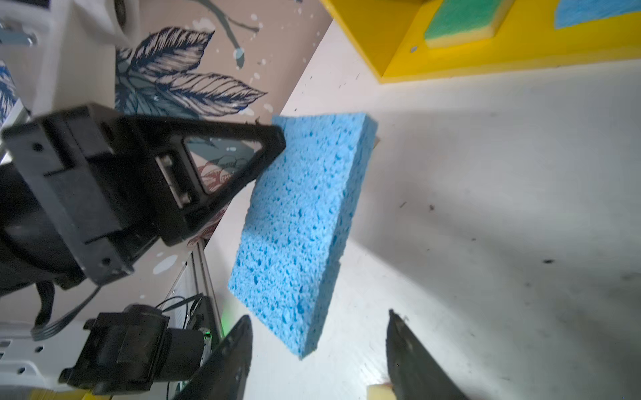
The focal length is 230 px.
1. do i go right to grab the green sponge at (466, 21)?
yes
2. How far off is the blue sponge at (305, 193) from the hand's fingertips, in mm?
Something like 62 mm.
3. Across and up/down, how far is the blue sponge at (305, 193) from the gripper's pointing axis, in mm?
Move 6 mm left and 32 mm up.
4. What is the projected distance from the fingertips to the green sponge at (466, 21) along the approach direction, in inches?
8.2 in or so.
